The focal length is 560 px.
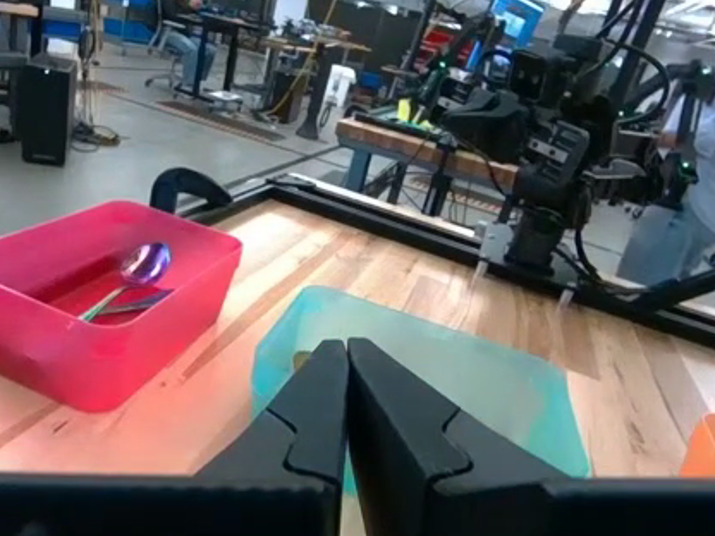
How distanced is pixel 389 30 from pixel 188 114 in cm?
205.3

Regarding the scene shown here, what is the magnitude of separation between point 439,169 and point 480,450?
5.739 feet

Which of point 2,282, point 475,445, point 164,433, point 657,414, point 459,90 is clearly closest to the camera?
point 475,445

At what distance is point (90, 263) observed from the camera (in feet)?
1.481

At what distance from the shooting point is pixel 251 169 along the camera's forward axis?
4.082 m

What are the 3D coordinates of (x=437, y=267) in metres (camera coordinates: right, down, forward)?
(0.100, -0.001, 0.727)

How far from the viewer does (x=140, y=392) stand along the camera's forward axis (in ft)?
1.159

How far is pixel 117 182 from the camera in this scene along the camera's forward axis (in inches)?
125.85

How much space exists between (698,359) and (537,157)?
12.15 inches

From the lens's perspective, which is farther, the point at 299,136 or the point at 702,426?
the point at 299,136

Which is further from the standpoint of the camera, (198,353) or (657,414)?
(657,414)

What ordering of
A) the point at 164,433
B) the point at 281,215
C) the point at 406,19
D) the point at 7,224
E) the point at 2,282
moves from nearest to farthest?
the point at 164,433 → the point at 2,282 → the point at 281,215 → the point at 7,224 → the point at 406,19

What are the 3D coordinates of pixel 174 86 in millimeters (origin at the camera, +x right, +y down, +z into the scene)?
(-1724, -1706, 5081)

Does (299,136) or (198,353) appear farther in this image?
(299,136)

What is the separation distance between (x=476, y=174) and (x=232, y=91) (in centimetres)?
391.5

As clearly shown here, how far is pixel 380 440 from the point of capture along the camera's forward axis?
77mm

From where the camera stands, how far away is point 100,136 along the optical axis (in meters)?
3.720

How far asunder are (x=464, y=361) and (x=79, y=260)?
0.315m

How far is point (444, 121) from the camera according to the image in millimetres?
547

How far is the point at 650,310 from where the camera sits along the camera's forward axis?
71.8cm

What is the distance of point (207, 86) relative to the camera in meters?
5.119

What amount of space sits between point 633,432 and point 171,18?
4.937m

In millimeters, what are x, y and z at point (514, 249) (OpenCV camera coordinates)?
(200, -23, 743)
